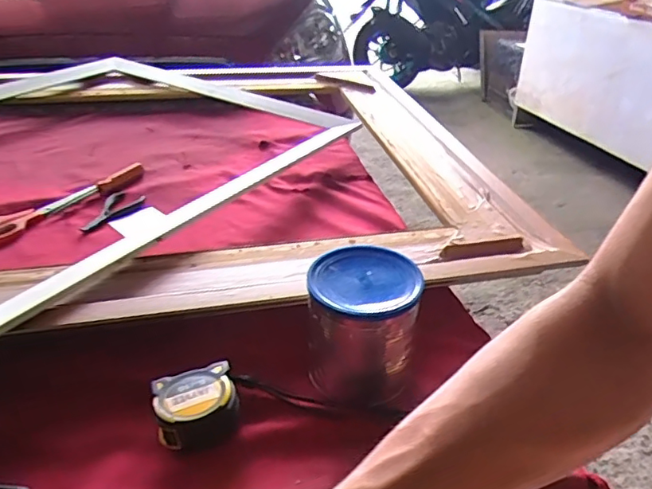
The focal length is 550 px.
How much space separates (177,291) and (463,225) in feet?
1.214

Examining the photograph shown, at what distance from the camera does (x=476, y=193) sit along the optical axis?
2.630 feet

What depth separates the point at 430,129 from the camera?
3.358ft

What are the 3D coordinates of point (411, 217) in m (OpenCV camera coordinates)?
(0.398, -0.125, 2.529)

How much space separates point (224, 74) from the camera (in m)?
1.274

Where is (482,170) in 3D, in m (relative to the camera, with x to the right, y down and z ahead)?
(0.251, -0.118, 0.860)

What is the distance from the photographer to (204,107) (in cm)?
119.0

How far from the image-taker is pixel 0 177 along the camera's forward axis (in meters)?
0.903

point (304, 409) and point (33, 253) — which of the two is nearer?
point (304, 409)

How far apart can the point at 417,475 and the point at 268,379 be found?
287 mm

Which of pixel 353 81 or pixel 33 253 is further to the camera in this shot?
pixel 353 81

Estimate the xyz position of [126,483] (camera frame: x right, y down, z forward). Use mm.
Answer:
(-155, 187, 435)

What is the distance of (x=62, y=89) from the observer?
114.9 centimetres

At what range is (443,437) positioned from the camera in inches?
10.45

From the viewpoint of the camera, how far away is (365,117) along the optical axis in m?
1.111

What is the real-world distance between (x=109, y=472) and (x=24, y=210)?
48.2cm

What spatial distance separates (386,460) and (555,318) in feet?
0.368

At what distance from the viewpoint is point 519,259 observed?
25.10 inches

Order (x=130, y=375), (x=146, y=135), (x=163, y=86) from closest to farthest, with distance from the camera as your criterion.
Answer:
(x=130, y=375) < (x=146, y=135) < (x=163, y=86)

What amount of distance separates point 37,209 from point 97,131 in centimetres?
31.4

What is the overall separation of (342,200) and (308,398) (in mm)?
411

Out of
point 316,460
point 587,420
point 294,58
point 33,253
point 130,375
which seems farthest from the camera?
point 294,58
